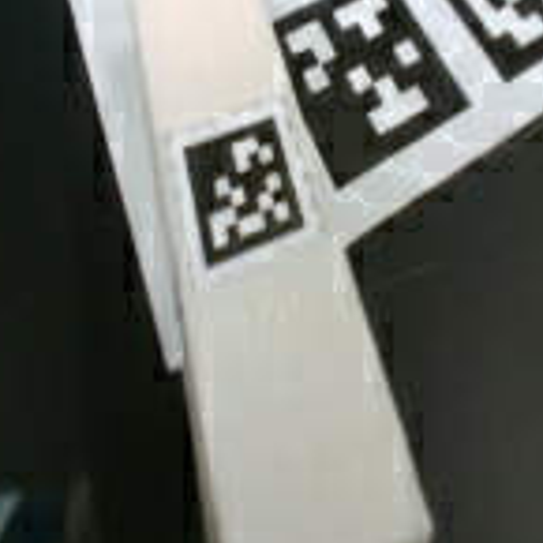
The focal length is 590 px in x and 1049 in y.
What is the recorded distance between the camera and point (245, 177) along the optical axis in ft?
0.389

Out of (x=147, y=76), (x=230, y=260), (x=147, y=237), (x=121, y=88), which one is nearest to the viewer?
(x=230, y=260)

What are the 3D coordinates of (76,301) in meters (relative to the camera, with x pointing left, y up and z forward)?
(0.046, -0.004, 0.145)

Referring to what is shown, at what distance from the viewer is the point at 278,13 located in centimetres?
19.2

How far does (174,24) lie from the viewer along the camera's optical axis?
139 mm

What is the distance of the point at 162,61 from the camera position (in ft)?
0.440

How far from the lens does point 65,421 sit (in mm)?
132

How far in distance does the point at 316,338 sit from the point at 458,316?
5.5cm

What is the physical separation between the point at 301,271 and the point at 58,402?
0.198 ft

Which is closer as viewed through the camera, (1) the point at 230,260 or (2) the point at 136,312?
(1) the point at 230,260

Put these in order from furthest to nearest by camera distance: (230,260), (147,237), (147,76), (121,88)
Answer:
(121,88) > (147,237) > (147,76) > (230,260)

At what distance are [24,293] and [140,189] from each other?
1.24 inches

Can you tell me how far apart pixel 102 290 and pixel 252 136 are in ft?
0.155

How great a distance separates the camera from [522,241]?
15.1cm

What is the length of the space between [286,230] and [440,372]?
4.6cm

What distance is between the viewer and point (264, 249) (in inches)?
4.36

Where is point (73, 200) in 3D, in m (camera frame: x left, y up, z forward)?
(0.052, 0.011, 0.159)

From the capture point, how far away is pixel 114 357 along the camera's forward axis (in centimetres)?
13.8

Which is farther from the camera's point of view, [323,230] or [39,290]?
[39,290]

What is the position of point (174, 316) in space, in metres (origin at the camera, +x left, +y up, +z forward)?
(0.023, -0.006, 0.143)

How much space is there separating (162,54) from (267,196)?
0.036 metres

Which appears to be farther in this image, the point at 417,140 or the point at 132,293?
the point at 417,140

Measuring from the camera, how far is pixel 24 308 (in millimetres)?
145
